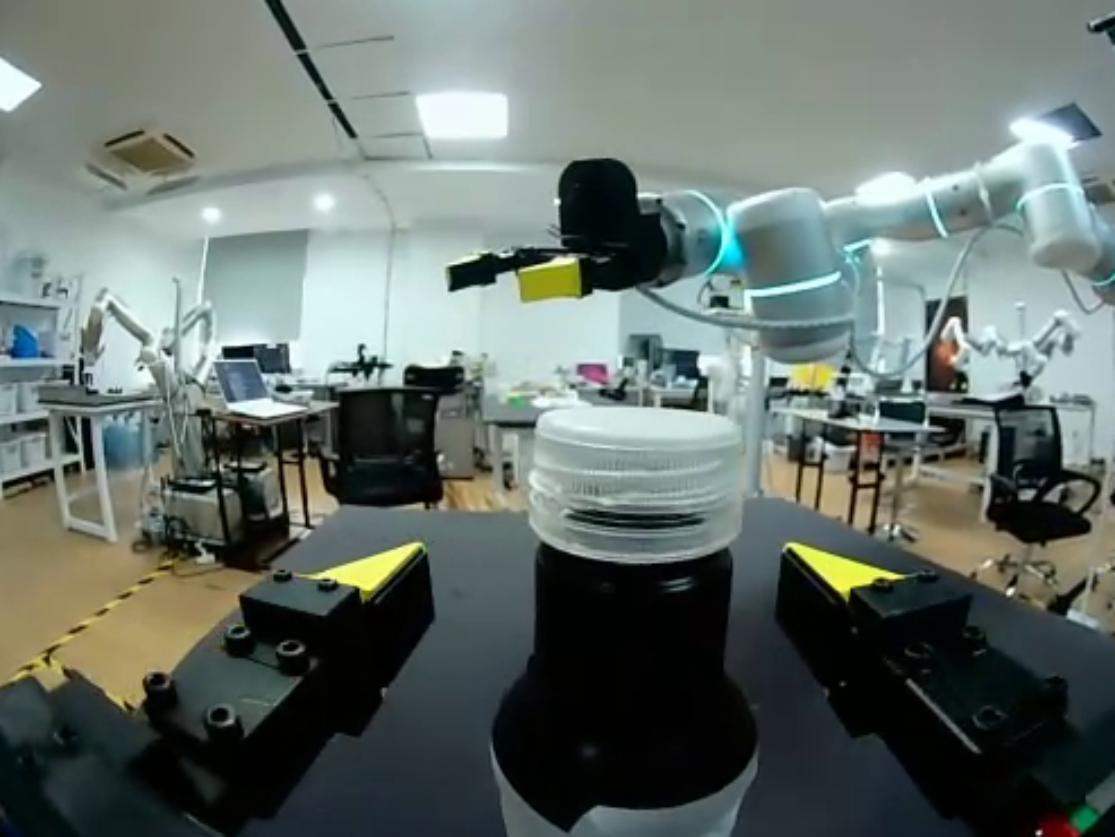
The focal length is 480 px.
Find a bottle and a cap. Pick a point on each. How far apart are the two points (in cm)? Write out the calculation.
Bottle: pixel (627, 727), depth ≈ 6.9 cm
Cap: pixel (632, 487), depth ≈ 7.2 cm
Offset in the image plane ≈ 4.7 cm
Depth offset = 7.2 − 6.9 = 0.3 cm
Straight-line distance = √(offset in the image plane² + depth offset²) = √(4.7² + 0.3²) = 4.7 cm
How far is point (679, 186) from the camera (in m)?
3.346
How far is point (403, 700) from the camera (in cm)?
22.9
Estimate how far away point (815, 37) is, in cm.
158.0
